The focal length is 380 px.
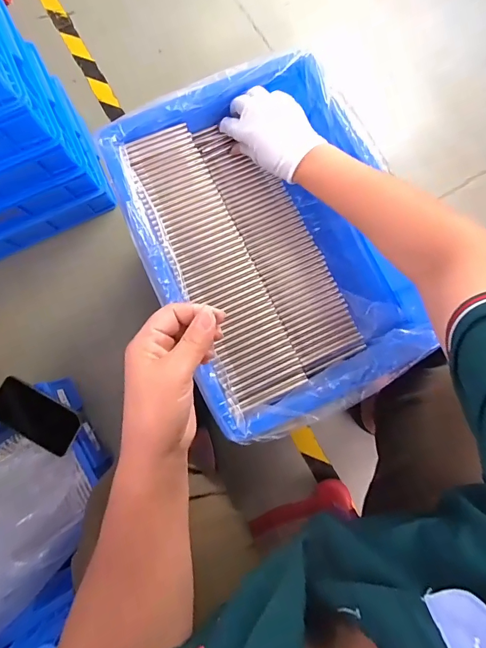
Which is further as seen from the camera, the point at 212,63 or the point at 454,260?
the point at 212,63

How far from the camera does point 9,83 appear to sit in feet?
1.37

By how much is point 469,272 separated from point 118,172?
1.288 ft

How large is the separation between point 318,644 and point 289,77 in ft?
1.77

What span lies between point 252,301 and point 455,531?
0.970ft

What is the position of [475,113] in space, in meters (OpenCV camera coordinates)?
(0.663, -0.605, 1.027)

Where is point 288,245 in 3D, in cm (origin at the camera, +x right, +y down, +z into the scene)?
(6.3, -11.4, 52.7)

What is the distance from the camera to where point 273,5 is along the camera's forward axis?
34.21 inches

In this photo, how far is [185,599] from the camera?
337 mm

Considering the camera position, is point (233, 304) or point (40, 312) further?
point (40, 312)

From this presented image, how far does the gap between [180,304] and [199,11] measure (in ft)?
3.02

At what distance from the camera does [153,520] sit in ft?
1.03

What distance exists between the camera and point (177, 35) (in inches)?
33.12

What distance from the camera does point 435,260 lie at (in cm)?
36.3

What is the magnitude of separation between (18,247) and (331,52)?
91.4 centimetres

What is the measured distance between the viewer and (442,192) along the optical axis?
3.074 feet

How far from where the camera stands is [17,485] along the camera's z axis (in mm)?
691

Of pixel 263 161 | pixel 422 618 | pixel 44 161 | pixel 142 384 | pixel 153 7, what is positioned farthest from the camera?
pixel 153 7

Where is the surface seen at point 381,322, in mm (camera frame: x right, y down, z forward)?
(193, -8, 555)

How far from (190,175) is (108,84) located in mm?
610

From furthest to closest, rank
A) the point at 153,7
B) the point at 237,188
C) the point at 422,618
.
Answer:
the point at 153,7
the point at 237,188
the point at 422,618

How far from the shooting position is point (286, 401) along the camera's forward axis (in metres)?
0.45

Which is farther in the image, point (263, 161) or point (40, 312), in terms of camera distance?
point (40, 312)
